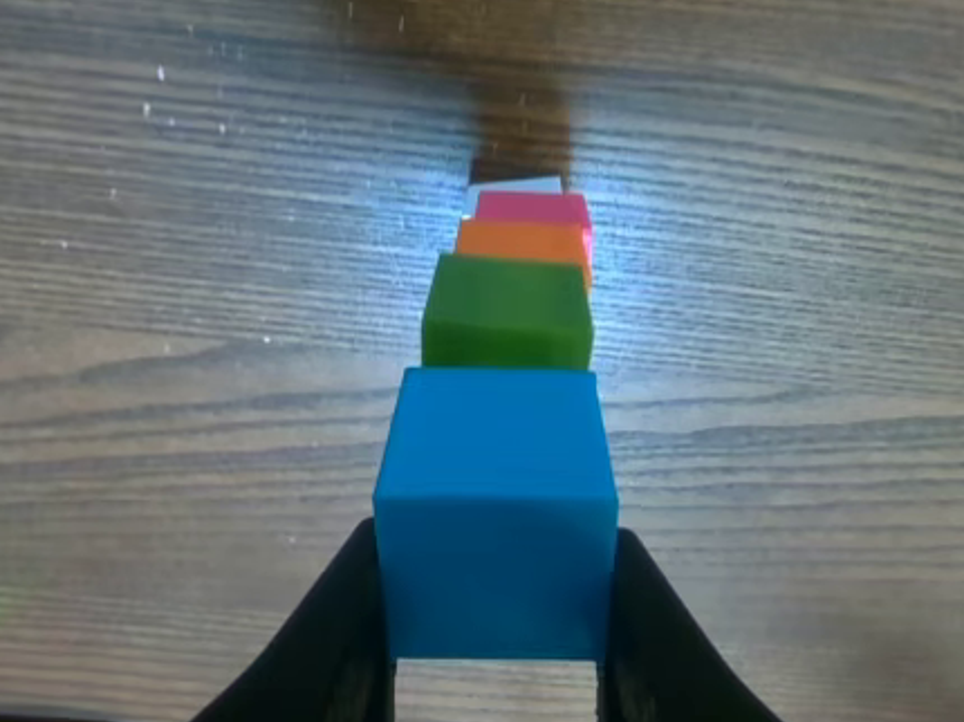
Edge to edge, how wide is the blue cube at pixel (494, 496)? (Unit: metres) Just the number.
0.026
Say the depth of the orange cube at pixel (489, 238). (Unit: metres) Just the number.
0.145
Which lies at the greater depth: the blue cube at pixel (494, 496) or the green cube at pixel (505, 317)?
green cube
